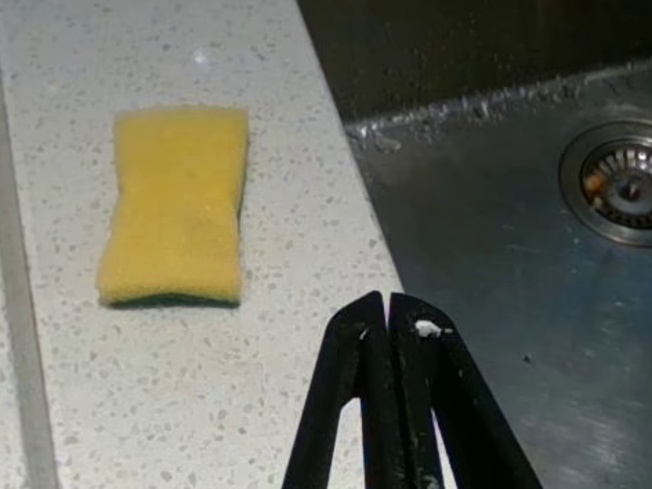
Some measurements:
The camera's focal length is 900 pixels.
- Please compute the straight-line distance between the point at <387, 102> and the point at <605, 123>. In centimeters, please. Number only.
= 17.2
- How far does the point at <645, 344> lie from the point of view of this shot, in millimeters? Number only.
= 622
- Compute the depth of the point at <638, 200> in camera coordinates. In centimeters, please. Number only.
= 69.0
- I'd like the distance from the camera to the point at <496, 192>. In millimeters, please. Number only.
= 695
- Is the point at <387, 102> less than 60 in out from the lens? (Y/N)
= Y
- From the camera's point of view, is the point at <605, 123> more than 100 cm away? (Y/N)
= N
